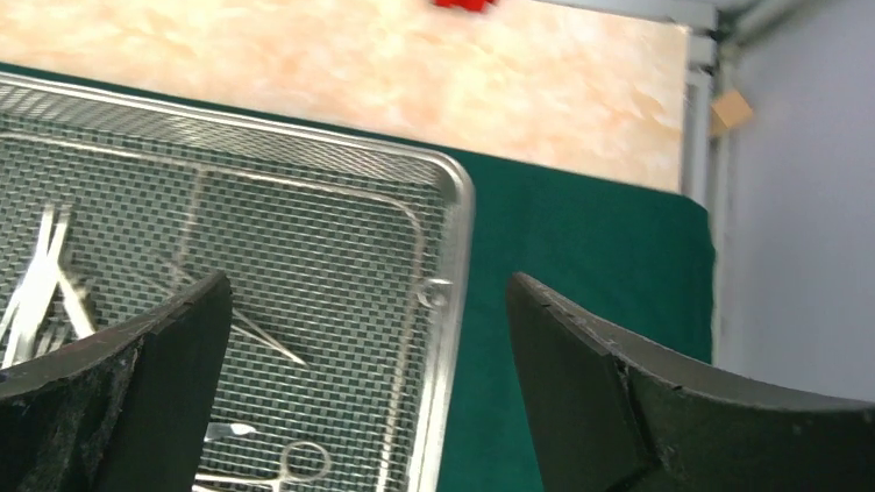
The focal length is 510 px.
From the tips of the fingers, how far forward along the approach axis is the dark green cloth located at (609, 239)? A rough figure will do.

~0.13 m

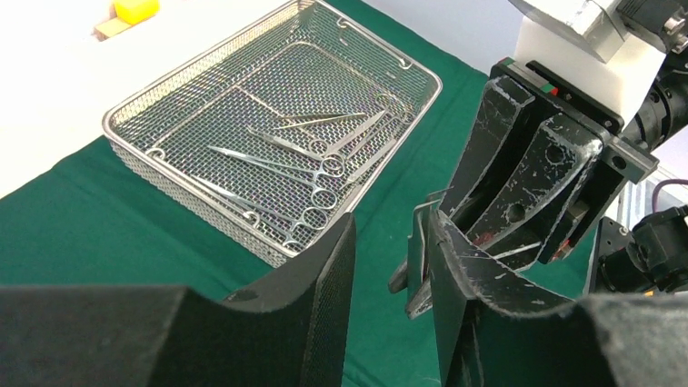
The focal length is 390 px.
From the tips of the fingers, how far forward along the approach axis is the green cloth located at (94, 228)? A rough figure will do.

~0.12 m

